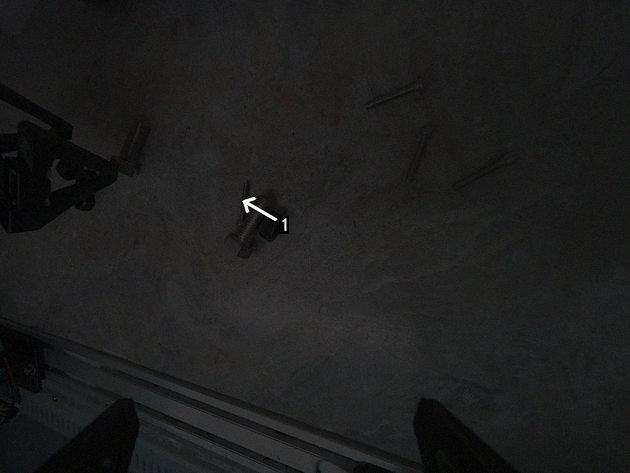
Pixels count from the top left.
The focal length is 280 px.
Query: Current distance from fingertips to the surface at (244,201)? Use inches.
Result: 7.1
